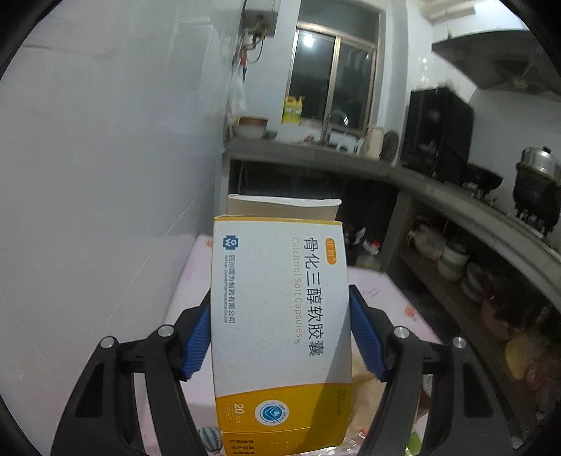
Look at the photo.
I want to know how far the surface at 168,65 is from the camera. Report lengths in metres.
0.258
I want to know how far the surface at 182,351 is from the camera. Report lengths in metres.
0.068
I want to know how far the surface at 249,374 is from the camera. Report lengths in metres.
0.084
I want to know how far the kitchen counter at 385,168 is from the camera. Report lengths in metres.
1.145
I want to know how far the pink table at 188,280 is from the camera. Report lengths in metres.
0.485
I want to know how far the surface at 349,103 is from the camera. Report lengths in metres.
1.561
